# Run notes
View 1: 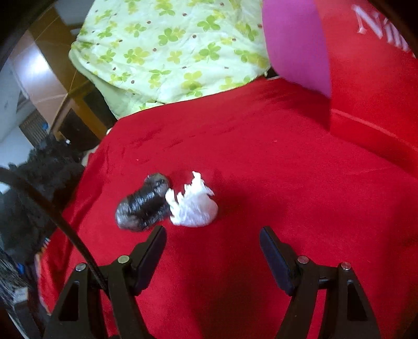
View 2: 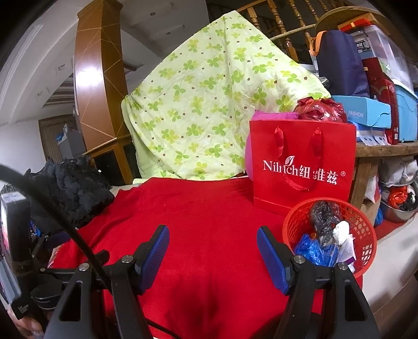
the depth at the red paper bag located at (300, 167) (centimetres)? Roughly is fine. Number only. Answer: 42
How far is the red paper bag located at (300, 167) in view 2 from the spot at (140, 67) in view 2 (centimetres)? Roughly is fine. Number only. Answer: 443
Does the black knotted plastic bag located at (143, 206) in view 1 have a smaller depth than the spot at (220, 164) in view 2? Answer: Yes.
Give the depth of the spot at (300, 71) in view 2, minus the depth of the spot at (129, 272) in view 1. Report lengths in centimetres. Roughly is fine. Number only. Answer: 49
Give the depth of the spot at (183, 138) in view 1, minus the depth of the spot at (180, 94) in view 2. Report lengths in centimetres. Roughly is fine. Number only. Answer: -71
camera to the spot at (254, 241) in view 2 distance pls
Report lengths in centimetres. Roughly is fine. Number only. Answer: 45
